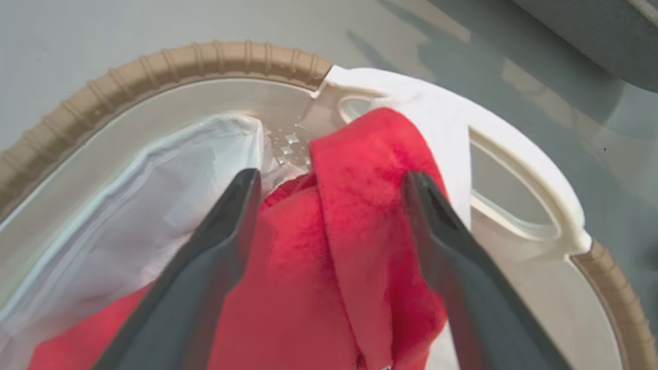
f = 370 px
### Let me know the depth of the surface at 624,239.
34.8 cm, roughly.

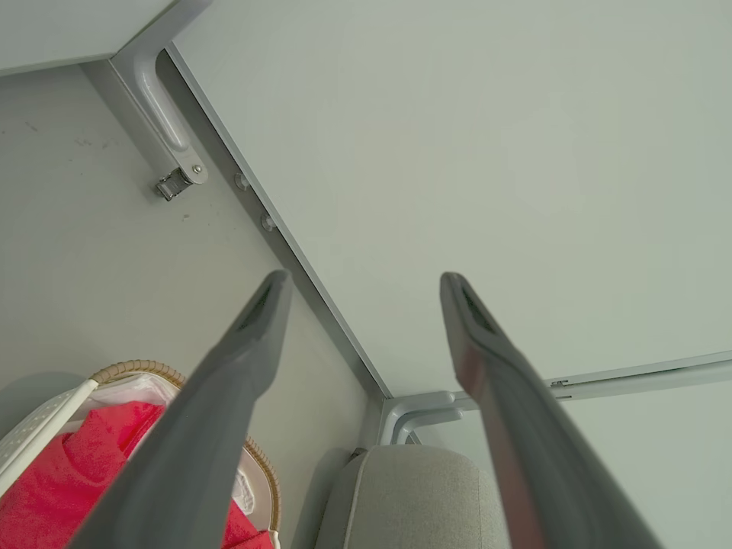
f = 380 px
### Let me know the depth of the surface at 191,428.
6.5 cm, roughly.

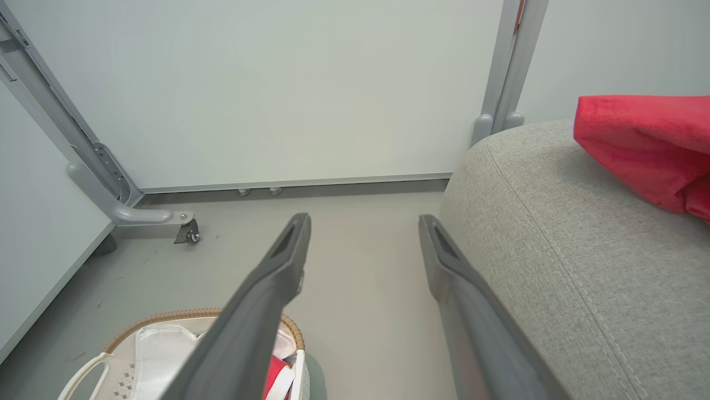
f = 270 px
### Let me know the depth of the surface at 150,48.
53.0 cm, roughly.

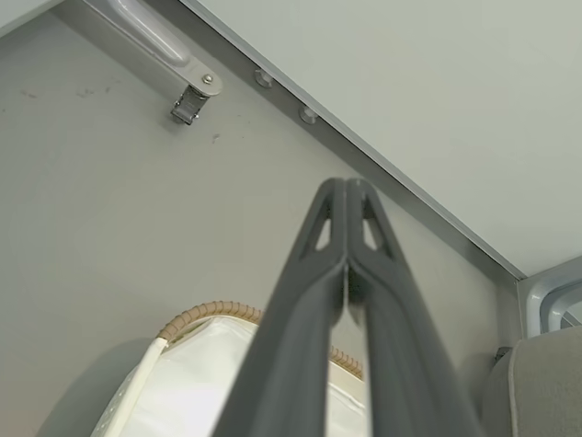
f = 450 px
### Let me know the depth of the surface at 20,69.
54.3 cm, roughly.

